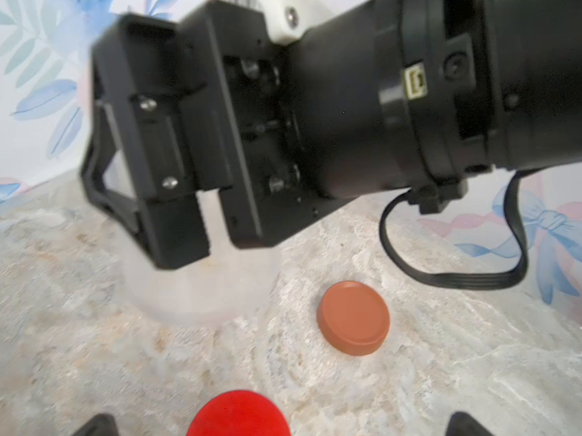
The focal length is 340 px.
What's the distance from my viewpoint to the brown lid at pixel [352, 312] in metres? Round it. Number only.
0.39
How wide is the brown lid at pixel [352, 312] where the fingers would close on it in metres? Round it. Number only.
0.08
